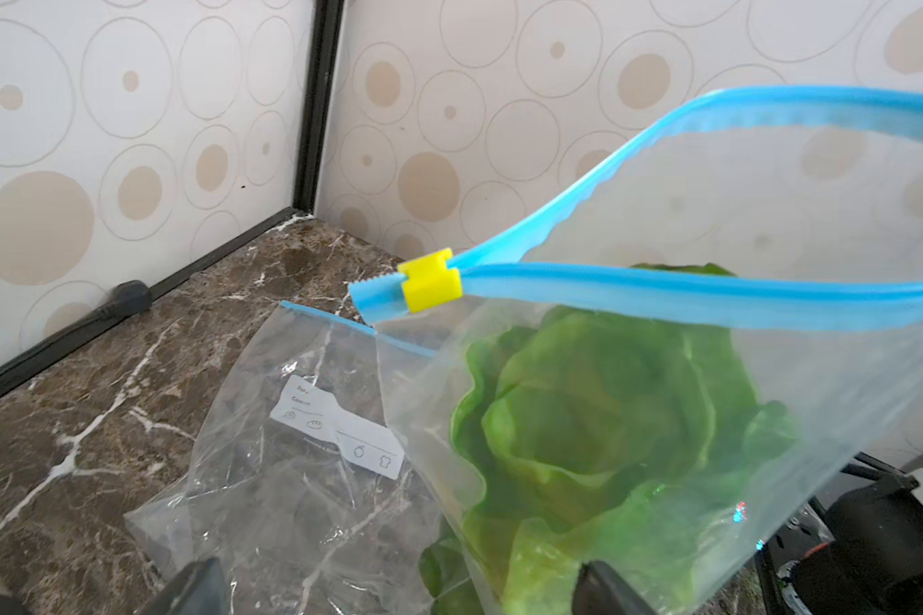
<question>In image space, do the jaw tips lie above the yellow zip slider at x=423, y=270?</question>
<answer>no</answer>
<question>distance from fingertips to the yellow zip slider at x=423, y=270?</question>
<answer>8.8 centimetres</answer>
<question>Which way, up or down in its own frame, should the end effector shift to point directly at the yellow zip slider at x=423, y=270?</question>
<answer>up</answer>
